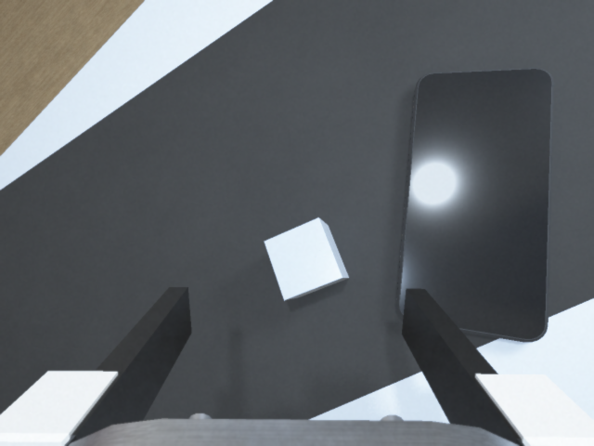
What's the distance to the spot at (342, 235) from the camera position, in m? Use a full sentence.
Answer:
The depth of the spot at (342, 235) is 0.211 meters.
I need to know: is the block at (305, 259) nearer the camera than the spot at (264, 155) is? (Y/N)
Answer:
Y
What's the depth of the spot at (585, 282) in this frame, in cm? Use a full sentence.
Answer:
From the lens, the spot at (585, 282) is about 17.1 centimeters away.
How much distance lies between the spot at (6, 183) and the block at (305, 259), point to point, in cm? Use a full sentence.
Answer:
A straight line from the spot at (6, 183) to the block at (305, 259) would be 31.4 centimeters long.
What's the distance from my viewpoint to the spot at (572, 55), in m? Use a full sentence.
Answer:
The distance from the camera to the spot at (572, 55) is 0.191 meters.
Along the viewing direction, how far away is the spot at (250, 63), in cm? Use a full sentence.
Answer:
Looking through the camera, the spot at (250, 63) is about 25.4 centimeters away.
